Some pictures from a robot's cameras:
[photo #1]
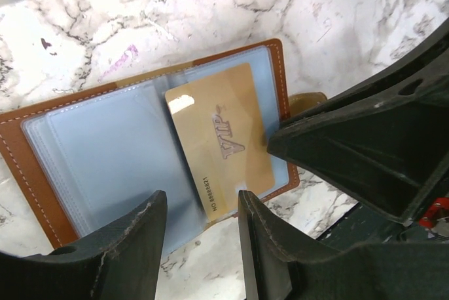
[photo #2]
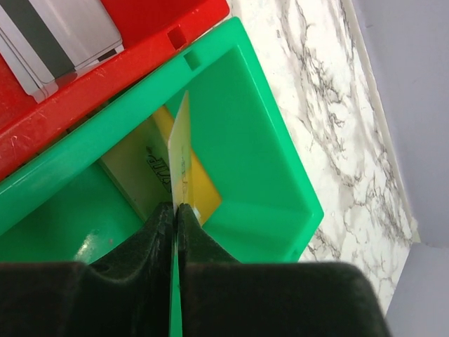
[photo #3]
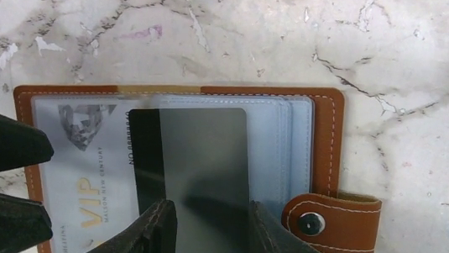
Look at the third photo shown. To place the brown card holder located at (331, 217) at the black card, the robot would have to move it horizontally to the left in the image.
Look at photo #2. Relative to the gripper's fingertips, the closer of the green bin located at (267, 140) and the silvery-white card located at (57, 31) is the green bin.
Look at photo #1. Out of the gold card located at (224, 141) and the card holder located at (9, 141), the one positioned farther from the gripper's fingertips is the card holder.
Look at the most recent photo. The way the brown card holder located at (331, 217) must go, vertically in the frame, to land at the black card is up.
